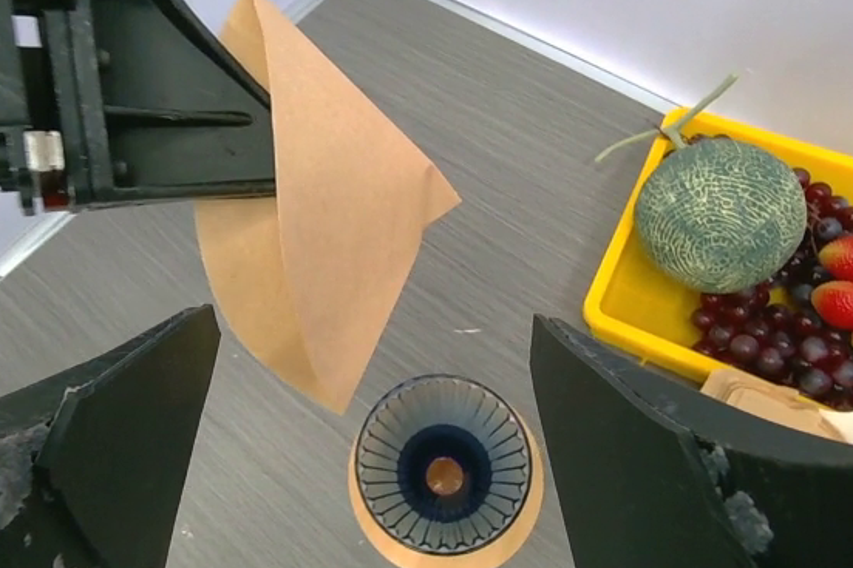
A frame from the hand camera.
The green melon less wide than 50 millimetres? -> no
How far away from the viewer does the green melon sit (mm)? -> Around 432 millimetres.
